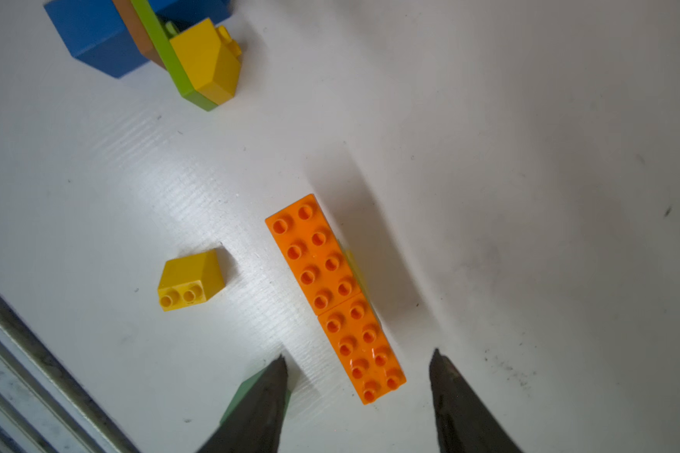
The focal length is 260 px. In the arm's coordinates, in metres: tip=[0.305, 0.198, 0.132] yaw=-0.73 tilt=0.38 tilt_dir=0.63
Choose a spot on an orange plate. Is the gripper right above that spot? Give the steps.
Orange plate: pixel (350, 323)
Spot straight below the gripper: (345, 306)
Error right in the image ≈ 0.004 m
Error up in the image ≈ -0.010 m
Image right, in the arm's axes = (cos(yaw), sin(yaw)) = (cos(-0.73), sin(-0.73)) = (0.745, -0.667)
Image up, in the arm's axes = (-sin(yaw), cos(yaw)) = (0.667, 0.745)
Move = error right * image right + error up * image up = 0.004 * (0.745, -0.667) + (-0.010) * (0.667, 0.745) = (-0.004, -0.010) m
Goal = tip + move = (0.305, 0.198) + (-0.004, -0.010) = (0.301, 0.188) m
Length of the move = sqrt((-0.004)^2 + (-0.010)^2) = 0.011 m
Lined up (within 0.02 m)? 0.011 < 0.02, so yes
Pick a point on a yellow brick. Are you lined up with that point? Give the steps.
Yellow brick: pixel (190, 283)
Spot straight below the gripper: (345, 306)
Error right in the image ≈ -0.107 m
Error up in the image ≈ 0.005 m
Image right, in the arm's axes = (cos(yaw), sin(yaw)) = (cos(-0.73), sin(-0.73)) = (0.745, -0.667)
Image up, in the arm's axes = (-sin(yaw), cos(yaw)) = (0.667, 0.745)
Move = error right * image right + error up * image up = -0.107 * (0.745, -0.667) + 0.005 * (0.667, 0.745) = (-0.076, 0.075) m
Goal = tip + move = (0.305, 0.198) + (-0.076, 0.075) = (0.229, 0.273) m
Length of the move = sqrt((-0.076)^2 + 0.075^2) = 0.107 m
Lined up (within 0.02 m)? 0.107 >= 0.02, so no
